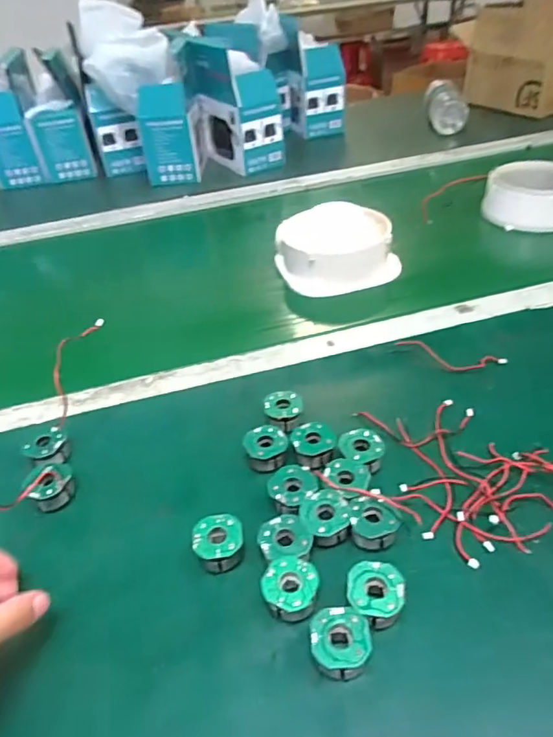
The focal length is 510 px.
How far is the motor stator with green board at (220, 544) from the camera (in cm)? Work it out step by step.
Edges: (217, 514), (217, 574)
Physical size ≈ 3.8 cm
Size in the image = 574 - 514 = 60 px
Distance = focal length × physical size / size in the image = 510 × 3.8 / 60 = 32.3 cm
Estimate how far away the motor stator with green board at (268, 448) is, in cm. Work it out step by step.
Edges: (265, 424), (265, 473)
Physical size ≈ 3.6 cm
Size in the image = 473 - 424 = 49 px
Distance = focal length × physical size / size in the image = 510 × 3.6 / 49 = 37.5 cm
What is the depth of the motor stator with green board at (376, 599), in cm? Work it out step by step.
Edges: (376, 561), (376, 630)
Physical size ≈ 3.9 cm
Size in the image = 630 - 561 = 69 px
Distance = focal length × physical size / size in the image = 510 × 3.9 / 69 = 28.8 cm
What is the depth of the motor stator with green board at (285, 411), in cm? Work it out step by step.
Edges: (286, 390), (286, 432)
Physical size ≈ 3.3 cm
Size in the image = 432 - 390 = 42 px
Distance = focal length × physical size / size in the image = 510 × 3.3 / 42 = 40.1 cm
